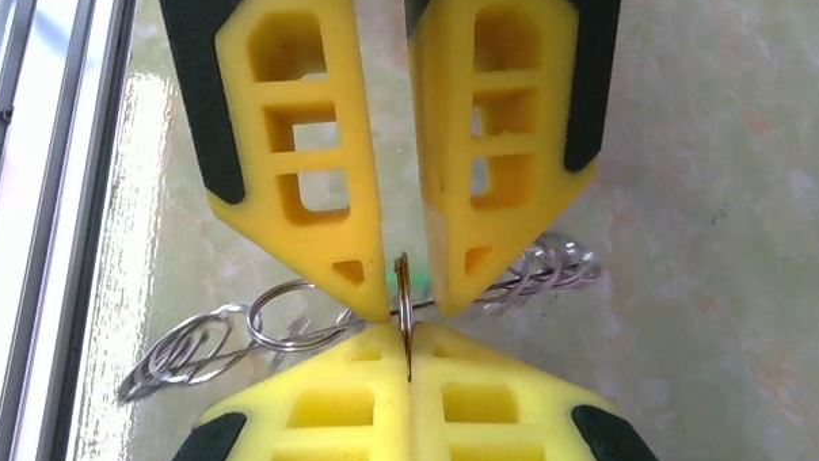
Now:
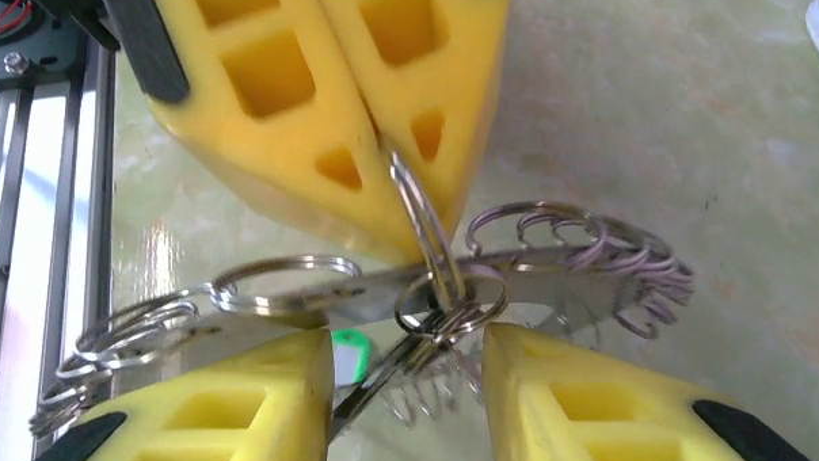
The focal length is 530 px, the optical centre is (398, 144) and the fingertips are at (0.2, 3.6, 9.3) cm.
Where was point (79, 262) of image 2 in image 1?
[83, 127]
